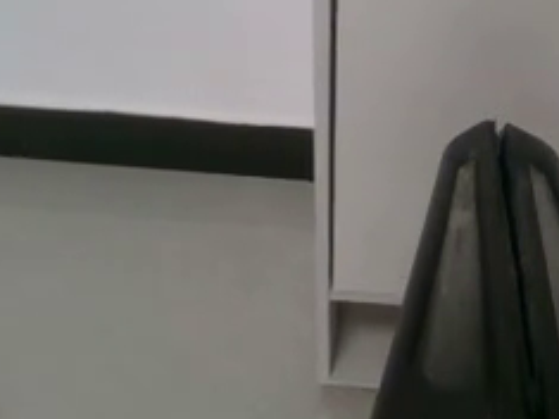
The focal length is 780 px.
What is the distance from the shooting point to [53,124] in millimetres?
913

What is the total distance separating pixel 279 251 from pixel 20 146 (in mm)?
323

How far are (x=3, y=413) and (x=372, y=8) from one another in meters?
0.526

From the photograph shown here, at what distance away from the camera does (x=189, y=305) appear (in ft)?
2.688

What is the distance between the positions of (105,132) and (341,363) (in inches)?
14.77

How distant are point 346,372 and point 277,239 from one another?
17.7 centimetres

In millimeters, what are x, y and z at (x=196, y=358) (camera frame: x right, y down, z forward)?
(-77, 143, 784)

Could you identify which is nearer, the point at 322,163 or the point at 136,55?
the point at 322,163

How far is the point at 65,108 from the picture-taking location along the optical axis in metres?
0.904

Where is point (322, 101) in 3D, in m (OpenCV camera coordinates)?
(0.028, -0.069, 0.493)

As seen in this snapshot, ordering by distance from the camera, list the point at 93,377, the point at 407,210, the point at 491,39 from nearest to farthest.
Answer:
the point at 491,39 → the point at 407,210 → the point at 93,377

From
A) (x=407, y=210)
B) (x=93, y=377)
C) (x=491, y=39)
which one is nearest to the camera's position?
(x=491, y=39)

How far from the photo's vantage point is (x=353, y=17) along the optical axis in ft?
1.485

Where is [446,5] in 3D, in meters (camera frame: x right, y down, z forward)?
(0.096, -0.119, 0.439)

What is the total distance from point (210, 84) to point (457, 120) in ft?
1.350

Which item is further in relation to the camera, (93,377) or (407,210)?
(93,377)

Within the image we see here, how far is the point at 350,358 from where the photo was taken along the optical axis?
758 millimetres

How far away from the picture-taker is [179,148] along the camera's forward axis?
0.912 m

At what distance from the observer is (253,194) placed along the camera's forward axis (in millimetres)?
897

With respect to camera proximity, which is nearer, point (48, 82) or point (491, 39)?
point (491, 39)

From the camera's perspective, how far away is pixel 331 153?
52.9 cm

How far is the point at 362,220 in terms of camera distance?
574 millimetres

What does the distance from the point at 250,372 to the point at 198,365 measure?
51mm
